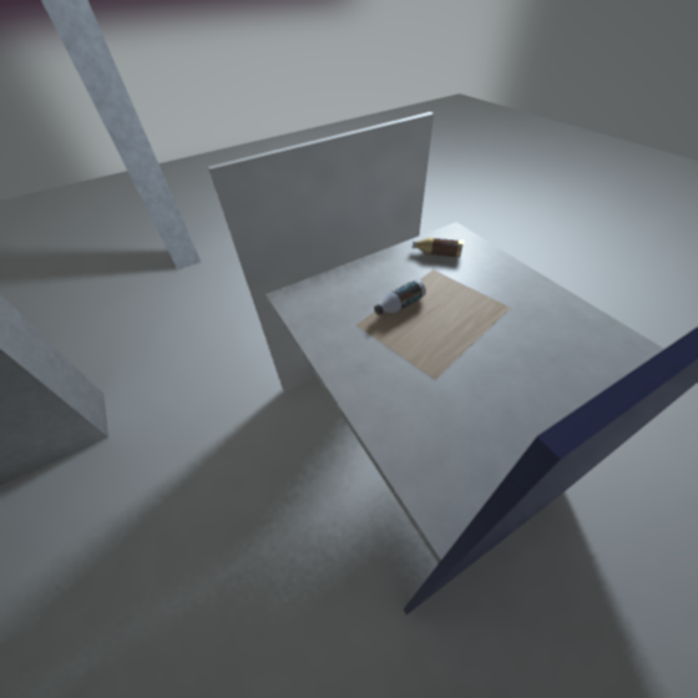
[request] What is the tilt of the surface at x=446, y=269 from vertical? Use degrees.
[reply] About 89 degrees.
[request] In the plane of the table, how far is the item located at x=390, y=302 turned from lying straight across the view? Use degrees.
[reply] About 35 degrees.
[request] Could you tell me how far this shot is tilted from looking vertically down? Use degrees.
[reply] About 41 degrees.
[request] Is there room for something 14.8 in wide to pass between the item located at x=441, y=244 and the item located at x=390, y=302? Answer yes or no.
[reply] No.
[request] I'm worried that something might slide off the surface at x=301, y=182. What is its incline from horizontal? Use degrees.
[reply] About 90 degrees.
